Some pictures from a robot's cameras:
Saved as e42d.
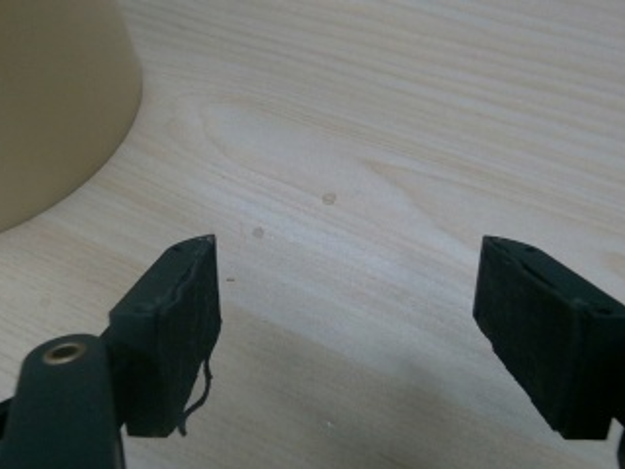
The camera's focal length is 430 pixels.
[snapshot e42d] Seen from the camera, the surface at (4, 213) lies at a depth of 5.4 inches.
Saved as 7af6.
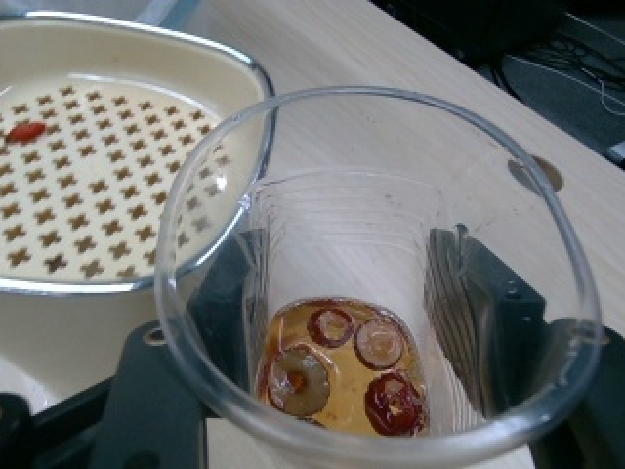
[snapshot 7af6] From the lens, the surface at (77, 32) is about 7.7 inches away.
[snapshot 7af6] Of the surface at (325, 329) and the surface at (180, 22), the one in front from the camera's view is the surface at (325, 329).
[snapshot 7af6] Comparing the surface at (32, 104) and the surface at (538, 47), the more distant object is the surface at (538, 47).
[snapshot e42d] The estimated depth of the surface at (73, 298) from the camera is 5.1 inches.
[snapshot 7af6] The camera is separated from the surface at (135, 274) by 5.9 inches.
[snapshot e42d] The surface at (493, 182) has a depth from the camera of 6.1 inches.
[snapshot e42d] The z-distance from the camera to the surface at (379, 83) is 7.1 inches.
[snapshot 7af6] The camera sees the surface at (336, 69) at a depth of 17.5 inches.
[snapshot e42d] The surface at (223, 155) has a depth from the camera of 6.3 inches.
